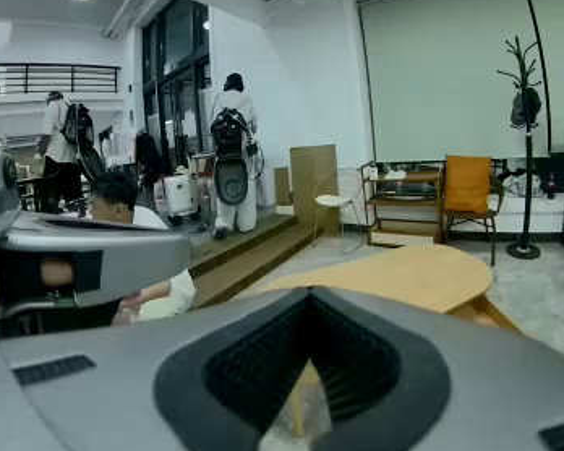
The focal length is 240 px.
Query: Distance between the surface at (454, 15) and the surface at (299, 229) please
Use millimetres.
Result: 2782 millimetres
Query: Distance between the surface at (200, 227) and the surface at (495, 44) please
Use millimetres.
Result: 3434 millimetres
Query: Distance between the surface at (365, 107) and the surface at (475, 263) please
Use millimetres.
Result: 1917 millimetres
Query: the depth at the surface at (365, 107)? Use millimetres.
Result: 2226 millimetres
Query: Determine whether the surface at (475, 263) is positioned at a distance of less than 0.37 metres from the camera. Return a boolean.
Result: false
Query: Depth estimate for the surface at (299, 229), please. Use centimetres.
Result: 277.8 centimetres
